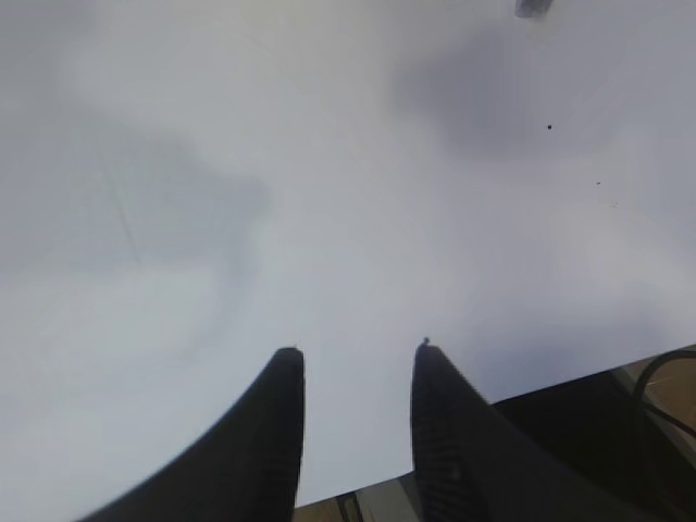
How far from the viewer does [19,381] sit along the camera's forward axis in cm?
26.7

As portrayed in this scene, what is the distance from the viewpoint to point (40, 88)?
256 millimetres

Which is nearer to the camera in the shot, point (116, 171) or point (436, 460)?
point (436, 460)

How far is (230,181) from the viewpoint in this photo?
27.1 cm

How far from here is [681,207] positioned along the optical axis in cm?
30.0

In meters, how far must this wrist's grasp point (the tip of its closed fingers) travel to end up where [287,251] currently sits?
0.163

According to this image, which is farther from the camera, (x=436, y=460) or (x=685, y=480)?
(x=685, y=480)

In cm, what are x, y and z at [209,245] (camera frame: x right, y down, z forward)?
(-7.0, 0.1, 27.2)

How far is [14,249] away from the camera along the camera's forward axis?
0.856 ft

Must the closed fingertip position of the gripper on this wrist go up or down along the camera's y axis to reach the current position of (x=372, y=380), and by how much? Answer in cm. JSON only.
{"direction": "down", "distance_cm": 4.2}

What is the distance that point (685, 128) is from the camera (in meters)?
0.296

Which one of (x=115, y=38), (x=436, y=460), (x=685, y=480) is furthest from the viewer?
(x=685, y=480)

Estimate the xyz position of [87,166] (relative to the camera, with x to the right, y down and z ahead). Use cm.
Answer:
(-12.6, -3.7, 26.2)

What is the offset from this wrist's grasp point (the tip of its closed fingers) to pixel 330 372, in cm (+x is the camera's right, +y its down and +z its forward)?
(-1.2, 3.7, 16.5)

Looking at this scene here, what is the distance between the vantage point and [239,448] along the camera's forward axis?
7.8 cm

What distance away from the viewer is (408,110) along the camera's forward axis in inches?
10.95

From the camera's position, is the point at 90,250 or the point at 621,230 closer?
the point at 90,250

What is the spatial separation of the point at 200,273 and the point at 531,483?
0.227 m

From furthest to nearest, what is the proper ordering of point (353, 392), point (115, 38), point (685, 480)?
1. point (685, 480)
2. point (353, 392)
3. point (115, 38)

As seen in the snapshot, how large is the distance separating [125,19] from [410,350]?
0.219 meters

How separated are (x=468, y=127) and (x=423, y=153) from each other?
2.7 centimetres

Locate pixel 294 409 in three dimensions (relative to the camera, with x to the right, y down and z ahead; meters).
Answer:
(-0.010, 0.031, 0.101)

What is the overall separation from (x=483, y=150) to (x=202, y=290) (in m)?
0.164

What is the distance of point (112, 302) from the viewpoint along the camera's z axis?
26.9 cm

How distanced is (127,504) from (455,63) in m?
0.261

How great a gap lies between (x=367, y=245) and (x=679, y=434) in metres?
0.374

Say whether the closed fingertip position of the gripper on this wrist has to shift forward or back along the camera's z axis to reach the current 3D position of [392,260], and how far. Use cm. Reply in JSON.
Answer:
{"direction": "forward", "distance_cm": 16.4}
